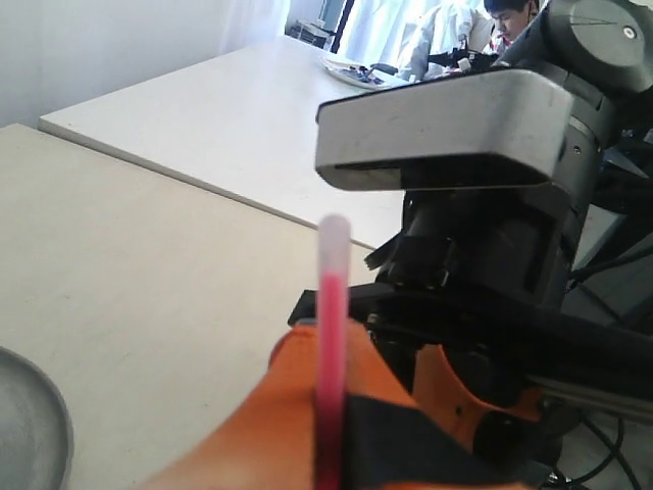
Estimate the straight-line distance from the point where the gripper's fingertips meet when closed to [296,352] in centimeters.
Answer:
2.4

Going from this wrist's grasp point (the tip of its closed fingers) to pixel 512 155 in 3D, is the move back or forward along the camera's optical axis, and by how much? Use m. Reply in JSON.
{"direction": "forward", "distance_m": 0.023}

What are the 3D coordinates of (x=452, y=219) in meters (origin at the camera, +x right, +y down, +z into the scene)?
(0.049, -0.001, 0.193)

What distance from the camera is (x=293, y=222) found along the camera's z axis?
79.2 cm

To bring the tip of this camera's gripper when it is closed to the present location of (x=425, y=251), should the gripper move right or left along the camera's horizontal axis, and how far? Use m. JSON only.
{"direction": "right", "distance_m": 0.036}

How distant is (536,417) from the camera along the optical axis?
6.57 inches

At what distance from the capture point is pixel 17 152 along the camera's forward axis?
0.72 metres

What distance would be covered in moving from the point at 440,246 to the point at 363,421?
4.60 inches

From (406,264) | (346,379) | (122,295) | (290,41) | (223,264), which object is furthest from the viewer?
(290,41)

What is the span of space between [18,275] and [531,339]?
1.701ft

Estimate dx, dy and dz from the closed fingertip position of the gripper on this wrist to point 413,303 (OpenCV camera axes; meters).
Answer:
(0.030, -0.002, 0.063)

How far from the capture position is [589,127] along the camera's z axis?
21.3 centimetres

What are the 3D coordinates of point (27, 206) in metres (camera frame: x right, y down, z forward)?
(-0.363, -0.018, 0.617)

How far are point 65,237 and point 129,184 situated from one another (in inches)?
6.58

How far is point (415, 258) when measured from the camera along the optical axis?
7.36 inches

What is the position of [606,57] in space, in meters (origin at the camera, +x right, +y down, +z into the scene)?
(0.122, -0.071, 0.219)

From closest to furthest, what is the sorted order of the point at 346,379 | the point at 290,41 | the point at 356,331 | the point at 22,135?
the point at 346,379 → the point at 356,331 → the point at 22,135 → the point at 290,41

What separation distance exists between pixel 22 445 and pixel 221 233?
0.37m

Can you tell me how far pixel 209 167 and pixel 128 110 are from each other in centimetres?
23.5

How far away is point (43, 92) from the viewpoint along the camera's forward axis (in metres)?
0.89

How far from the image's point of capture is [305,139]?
1.13 metres

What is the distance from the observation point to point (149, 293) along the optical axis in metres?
0.55

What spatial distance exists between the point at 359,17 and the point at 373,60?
0.29m

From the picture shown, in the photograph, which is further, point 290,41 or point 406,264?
point 290,41

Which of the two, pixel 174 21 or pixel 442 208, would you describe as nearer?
pixel 442 208

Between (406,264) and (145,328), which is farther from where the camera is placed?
(145,328)

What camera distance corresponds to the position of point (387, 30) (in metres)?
3.02
